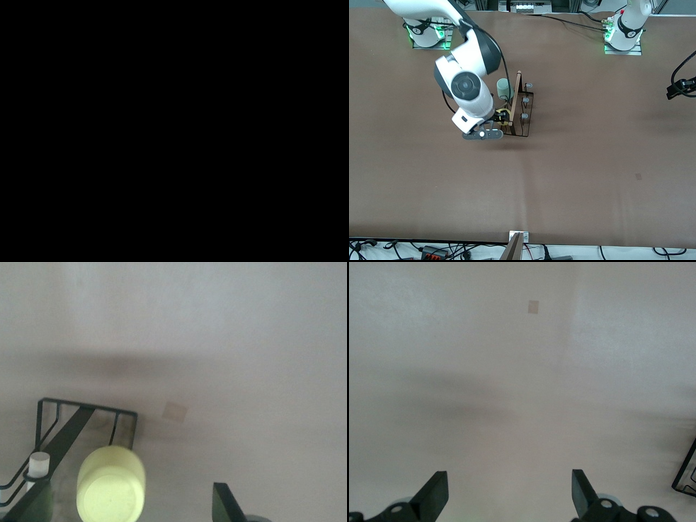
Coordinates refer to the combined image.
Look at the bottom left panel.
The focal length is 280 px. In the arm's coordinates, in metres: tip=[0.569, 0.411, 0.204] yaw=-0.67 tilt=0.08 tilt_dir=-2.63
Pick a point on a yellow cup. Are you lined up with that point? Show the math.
Yellow cup: at (110, 489)
Where the gripper would land: (147, 405)
Offset right in the picture ~ -0.025 m
Offset up in the picture ~ -0.035 m
Picture right, in the arm's axes = (cos(yaw), sin(yaw)) = (cos(-0.67), sin(-0.67)) = (0.784, -0.621)
Picture up, in the arm's axes = (-sin(yaw), cos(yaw)) = (0.621, 0.784)
Move = offset right * picture right + offset up * picture up = -0.025 * (0.784, -0.621) + (-0.035) * (0.621, 0.784) = (-0.041, -0.012) m
New position = tip + move = (0.569, 0.411) + (-0.041, -0.012) = (0.528, 0.399) m
Distance to move = sqrt((-0.041)**2 + (-0.012)**2) = 0.043 m
Lined up (within 0.02 m)? 0.043 >= 0.02, so no
